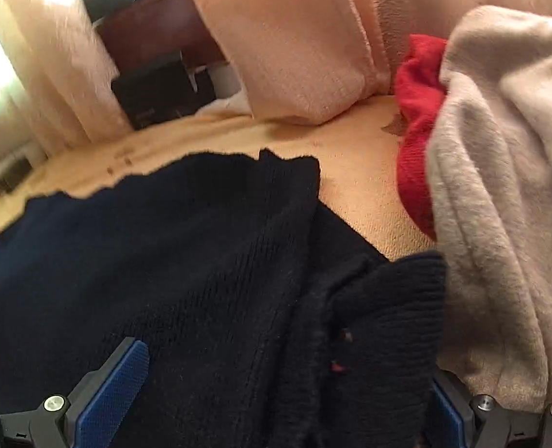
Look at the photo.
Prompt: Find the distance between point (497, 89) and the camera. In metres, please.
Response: Depth: 0.129 m.

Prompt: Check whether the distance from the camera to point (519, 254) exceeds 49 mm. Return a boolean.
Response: true

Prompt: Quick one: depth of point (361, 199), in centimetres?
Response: 17.7 cm.

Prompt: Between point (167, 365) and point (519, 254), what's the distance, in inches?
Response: roughly 4.9 in

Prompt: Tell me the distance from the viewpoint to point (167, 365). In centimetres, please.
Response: I'd say 9.7 cm.

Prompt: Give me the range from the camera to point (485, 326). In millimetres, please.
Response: I'd say 71 mm.

